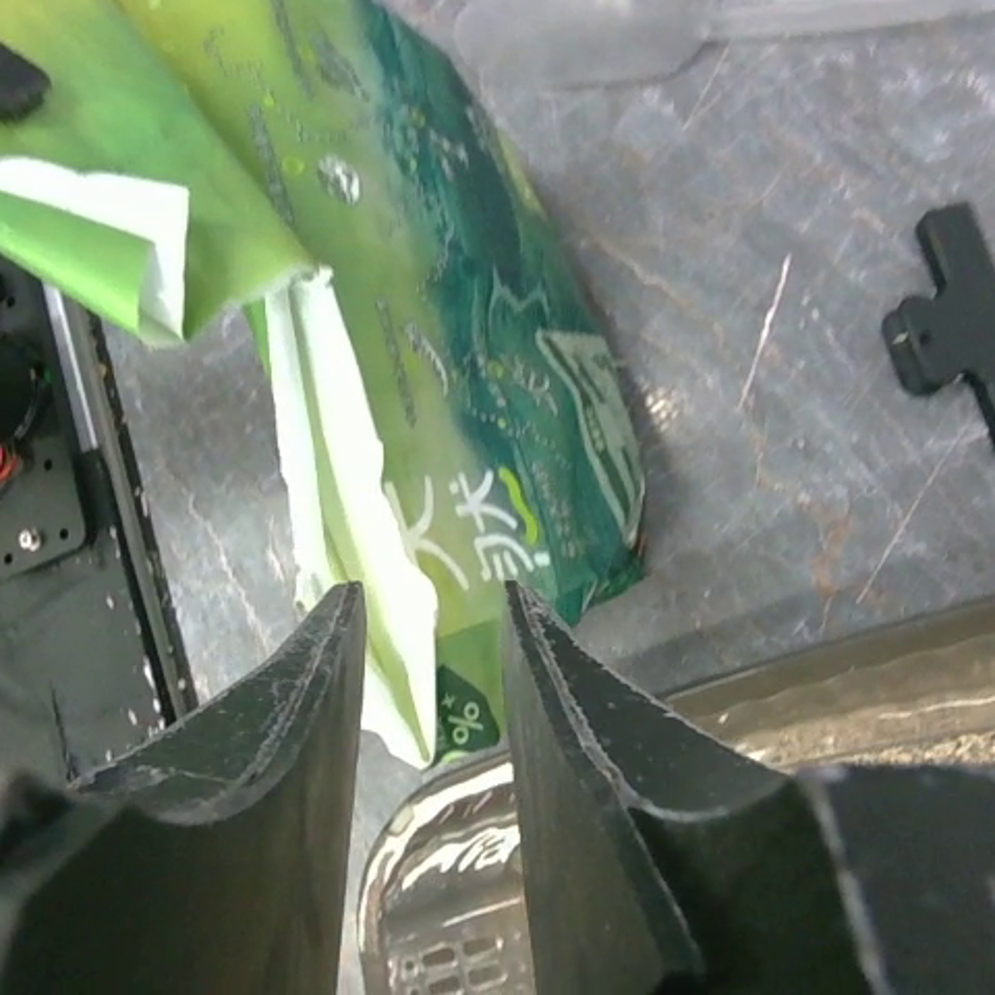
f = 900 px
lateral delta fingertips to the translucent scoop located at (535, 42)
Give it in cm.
4.8 centimeters right

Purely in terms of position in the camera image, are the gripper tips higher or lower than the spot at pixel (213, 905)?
higher

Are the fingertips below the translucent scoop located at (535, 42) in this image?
yes

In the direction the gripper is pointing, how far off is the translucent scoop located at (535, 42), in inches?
13.8 inches

